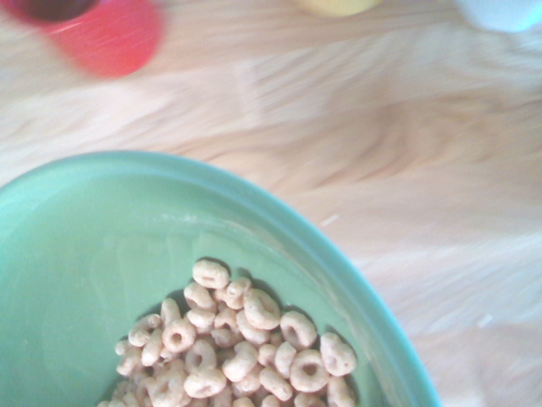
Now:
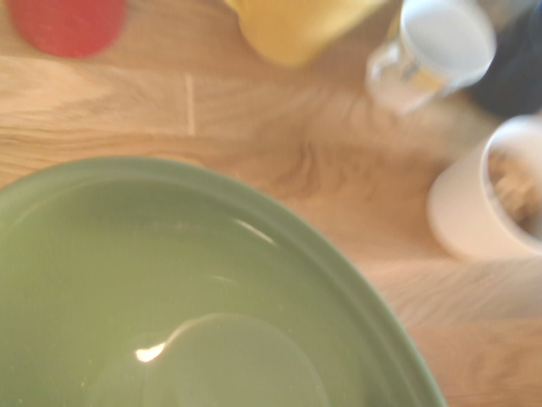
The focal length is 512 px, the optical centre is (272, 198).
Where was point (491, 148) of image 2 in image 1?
out of view
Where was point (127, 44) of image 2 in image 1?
[177, 44]
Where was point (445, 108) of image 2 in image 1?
out of view
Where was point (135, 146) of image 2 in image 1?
[198, 152]
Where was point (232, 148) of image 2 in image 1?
[302, 131]
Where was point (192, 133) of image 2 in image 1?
[258, 122]
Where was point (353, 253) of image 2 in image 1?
[470, 229]
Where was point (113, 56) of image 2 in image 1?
[165, 61]
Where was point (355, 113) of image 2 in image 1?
[453, 49]
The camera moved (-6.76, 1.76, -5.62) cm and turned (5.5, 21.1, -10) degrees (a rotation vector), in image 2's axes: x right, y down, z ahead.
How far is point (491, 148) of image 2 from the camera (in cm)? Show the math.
Same point in image 1: out of view, so can't triangulate
Depth ≈ 37.4 cm
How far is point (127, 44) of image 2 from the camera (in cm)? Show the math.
Same point in image 1: (177, 44)
Lens distortion: small
Without the rotation = (177, 44) rotated by (-5.5, -21.1, 10) degrees = (-7, 46)
Disparity in x = -7 - 127 = -134 px
Pixels from centre = -7 - 272 = -279 px
Depth = (focal length * move right - pixels from centre * move ahead) / disparity = (512 * (-6.76) - (-279) * (-5.62)) / (-134) = (-3461.12 - 1567.98) / (-134) = -5029.1 / (-134) = 37.5 cm
